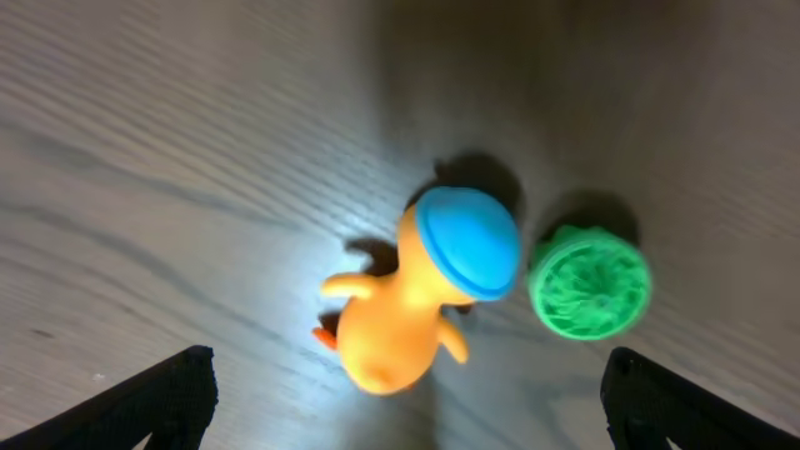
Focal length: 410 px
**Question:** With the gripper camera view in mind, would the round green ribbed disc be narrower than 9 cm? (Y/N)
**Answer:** Y

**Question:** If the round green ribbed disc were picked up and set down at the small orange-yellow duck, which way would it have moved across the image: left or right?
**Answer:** left

